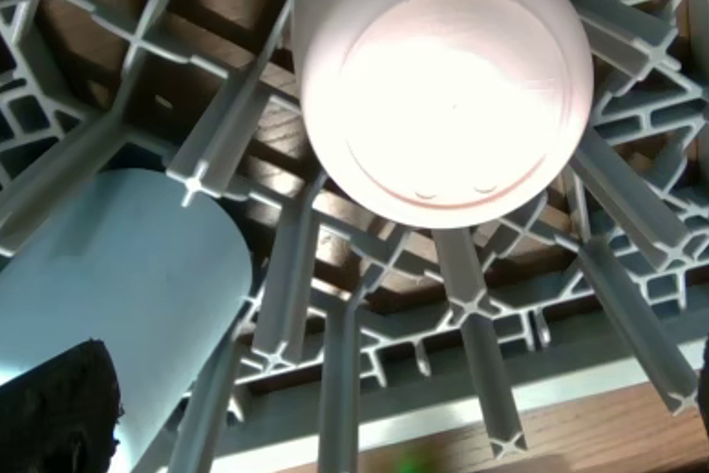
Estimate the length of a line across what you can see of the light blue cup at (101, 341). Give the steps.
Physical size: about 6.2 cm
Endpoints: (4, 270), (179, 398)
Size in the image = sqrt((179 - 4)^2 + (398 - 270)^2) = 217 px
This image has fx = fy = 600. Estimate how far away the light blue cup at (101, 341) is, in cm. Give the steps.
Depth = focal length * physical size / size in the image = 600 * 6.2 / 217 = 17.1 cm
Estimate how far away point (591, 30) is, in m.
0.193
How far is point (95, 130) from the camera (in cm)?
19.2
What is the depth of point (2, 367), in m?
0.139
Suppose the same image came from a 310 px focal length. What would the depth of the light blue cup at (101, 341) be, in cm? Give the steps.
Depth = focal length * physical size / size in the image = 310 * 6.2 / 217 = 8.9 cm
